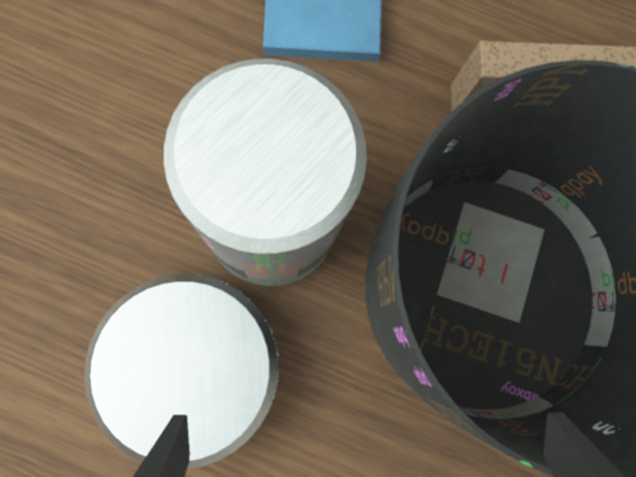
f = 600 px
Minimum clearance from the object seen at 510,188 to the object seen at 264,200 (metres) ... 0.012 m
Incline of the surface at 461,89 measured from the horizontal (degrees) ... 90°
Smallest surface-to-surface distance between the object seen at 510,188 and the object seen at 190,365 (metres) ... 0.044 m
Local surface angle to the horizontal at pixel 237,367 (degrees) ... 0°
